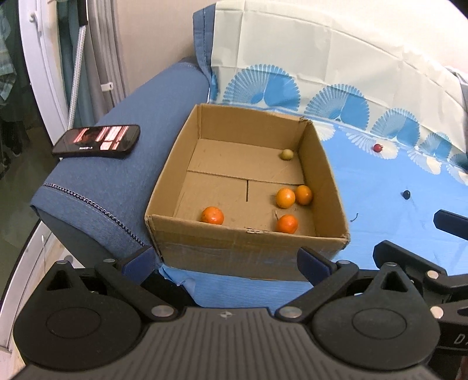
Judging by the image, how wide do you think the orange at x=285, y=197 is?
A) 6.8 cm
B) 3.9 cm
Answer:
B
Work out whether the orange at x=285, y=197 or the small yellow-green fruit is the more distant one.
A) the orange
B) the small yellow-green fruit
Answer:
B
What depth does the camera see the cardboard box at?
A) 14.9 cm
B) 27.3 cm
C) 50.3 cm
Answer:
C
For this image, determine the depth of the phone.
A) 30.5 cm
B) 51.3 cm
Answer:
A
